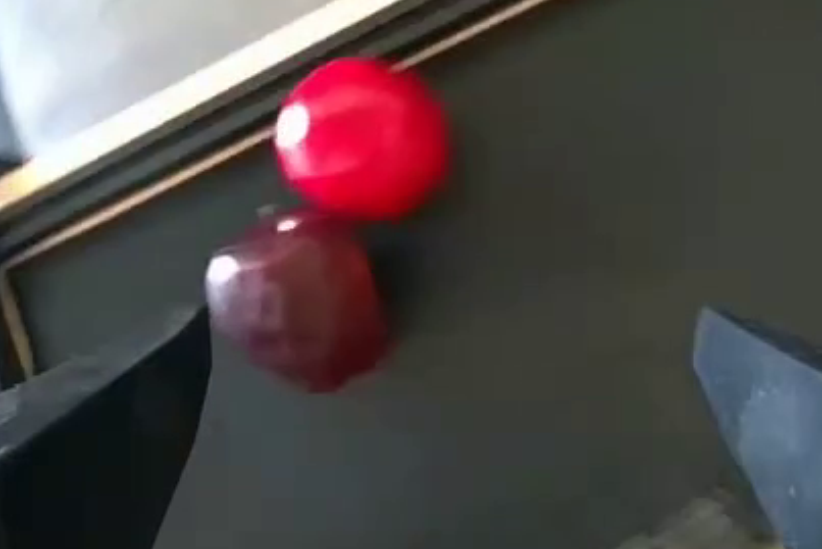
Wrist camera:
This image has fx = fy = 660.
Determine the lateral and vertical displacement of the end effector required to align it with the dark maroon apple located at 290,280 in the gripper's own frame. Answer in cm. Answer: It's 5.2 centimetres to the left and 5.5 centimetres down.
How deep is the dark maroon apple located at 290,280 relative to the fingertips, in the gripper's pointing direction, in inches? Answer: Still 5.4 inches.
